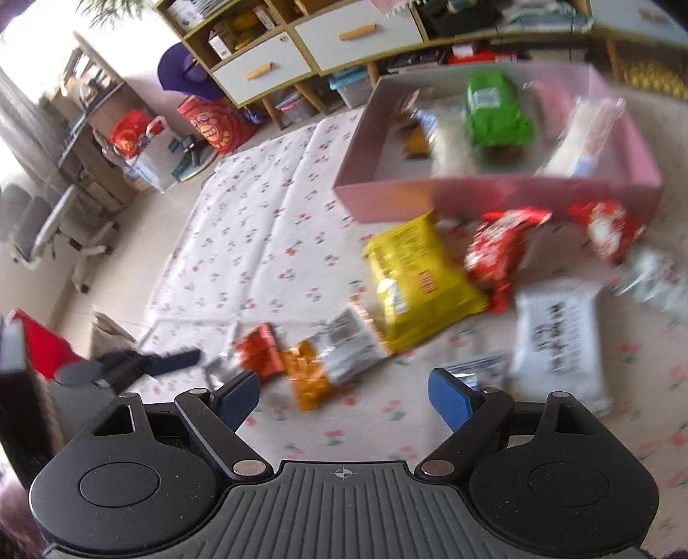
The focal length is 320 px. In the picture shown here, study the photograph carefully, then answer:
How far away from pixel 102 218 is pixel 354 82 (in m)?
2.198

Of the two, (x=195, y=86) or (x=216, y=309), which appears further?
(x=195, y=86)

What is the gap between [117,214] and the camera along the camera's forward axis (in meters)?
1.955

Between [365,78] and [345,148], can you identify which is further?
[365,78]

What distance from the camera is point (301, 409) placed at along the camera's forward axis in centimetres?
21.0

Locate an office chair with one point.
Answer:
[43,227]

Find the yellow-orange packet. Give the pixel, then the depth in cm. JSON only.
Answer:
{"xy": [310, 379], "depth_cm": 21.0}

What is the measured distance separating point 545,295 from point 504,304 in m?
0.027

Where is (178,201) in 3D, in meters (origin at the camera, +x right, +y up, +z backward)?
(-0.839, 0.481, -1.414)

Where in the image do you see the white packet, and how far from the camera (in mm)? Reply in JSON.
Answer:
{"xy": [554, 339], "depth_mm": 151}

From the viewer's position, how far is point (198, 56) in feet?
2.791

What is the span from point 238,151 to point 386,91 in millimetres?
1193

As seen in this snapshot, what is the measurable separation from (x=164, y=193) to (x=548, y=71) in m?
1.905

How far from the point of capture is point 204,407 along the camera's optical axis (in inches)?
3.13

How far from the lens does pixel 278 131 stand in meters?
1.201

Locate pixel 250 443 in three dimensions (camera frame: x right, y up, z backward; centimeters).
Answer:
(-7.2, -11.2, -21.8)

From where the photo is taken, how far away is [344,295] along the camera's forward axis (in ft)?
0.801

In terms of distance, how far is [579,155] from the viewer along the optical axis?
17.5 cm

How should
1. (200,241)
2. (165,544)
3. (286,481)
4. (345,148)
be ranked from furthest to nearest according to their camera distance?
1. (200,241)
2. (345,148)
3. (286,481)
4. (165,544)

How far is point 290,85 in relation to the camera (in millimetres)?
1001
